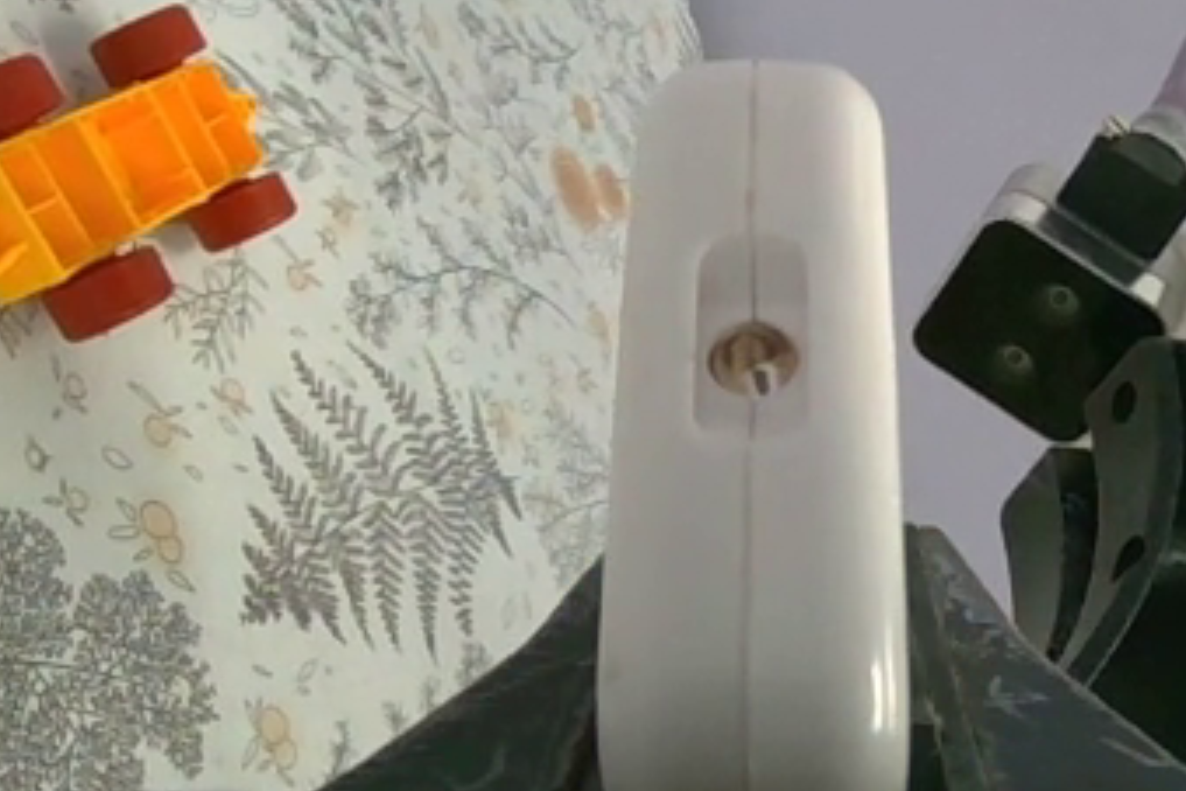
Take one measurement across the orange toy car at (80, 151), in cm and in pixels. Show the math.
Physical size ≈ 6.0 cm
Endpoints: (33, 57), (156, 304)
Size in pixels = √((156 - 33)² + (304 - 57)²) = 276 px
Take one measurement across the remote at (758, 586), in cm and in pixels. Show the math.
Physical size ≈ 1.7 cm
Endpoints: (603, 586), (904, 586)
Size in pixels = 904 - 603 = 301 px
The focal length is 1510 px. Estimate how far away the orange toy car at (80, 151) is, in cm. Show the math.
Distance = focal length × physical size / size in pixels = 1510 × 6.0 / 276 = 32.8 cm
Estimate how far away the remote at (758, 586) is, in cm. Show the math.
Distance = focal length × physical size / size in pixels = 1510 × 1.7 / 301 = 8.5 cm
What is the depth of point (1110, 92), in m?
0.87
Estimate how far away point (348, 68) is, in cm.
51.9
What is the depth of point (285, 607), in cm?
39.9
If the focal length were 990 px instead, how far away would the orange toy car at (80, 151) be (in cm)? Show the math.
Distance = focal length × physical size / size in pixels = 990 × 6.0 / 276 = 21.5 cm
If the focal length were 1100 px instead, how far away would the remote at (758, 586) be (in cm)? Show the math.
Distance = focal length × physical size / size in pixels = 1100 × 1.7 / 301 = 6.2 cm
